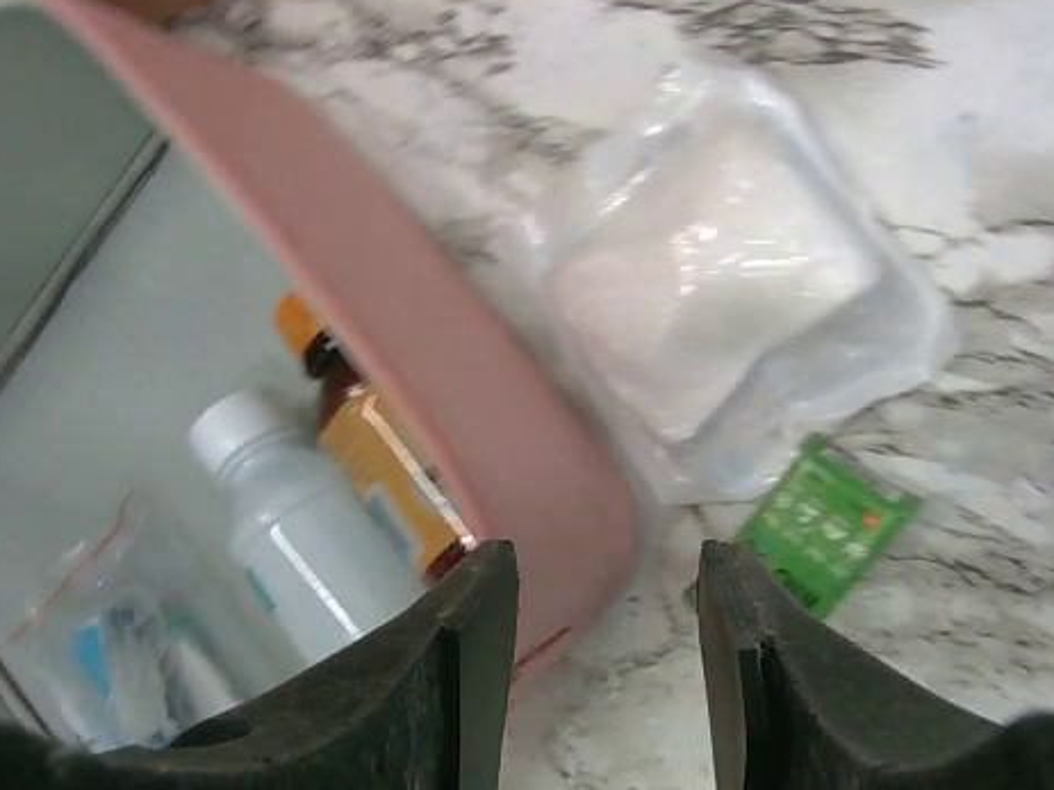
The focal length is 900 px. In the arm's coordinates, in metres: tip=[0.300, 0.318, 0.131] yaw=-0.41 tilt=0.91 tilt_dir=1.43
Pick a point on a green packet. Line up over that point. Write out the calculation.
Green packet: at (829, 517)
Where the gripper would land: (746, 506)
Offset right in the picture ≈ 0.026 m
Offset up in the picture ≈ -0.001 m
Picture right, in the arm's axes = (cos(yaw), sin(yaw)) = (cos(-0.41), sin(-0.41)) = (0.917, -0.399)
Picture up, in the arm's axes = (-sin(yaw), cos(yaw)) = (0.399, 0.917)
Move = offset right × picture right + offset up × picture up = 0.026 × (0.917, -0.399) + (-0.001) × (0.399, 0.917) = (0.023, -0.011) m
Goal = tip + move = (0.300, 0.318) + (0.023, -0.011) = (0.323, 0.307) m
Distance to move = √(0.023² + (-0.011)²) = 0.025 m
Lined up before moving (within 0.02 m)? 0.025 ≥ 0.02, so no
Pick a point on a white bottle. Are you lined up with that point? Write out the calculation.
White bottle: at (308, 545)
Where the gripper would land: (746, 506)
Offset right in the picture ≈ -0.111 m
Offset up in the picture ≈ -0.009 m
Picture right, in the arm's axes = (cos(yaw), sin(yaw)) = (cos(-0.41), sin(-0.41)) = (0.917, -0.399)
Picture up, in the arm's axes = (-sin(yaw), cos(yaw)) = (0.399, 0.917)
Move = offset right × picture right + offset up × picture up = -0.111 × (0.917, -0.399) + (-0.009) × (0.399, 0.917) = (-0.105, 0.036) m
Goal = tip + move = (0.300, 0.318) + (-0.105, 0.036) = (0.195, 0.354) m
Distance to move = √((-0.105)² + 0.036²) = 0.111 m
Lined up (within 0.02 m)? 0.111 ≥ 0.02, so no
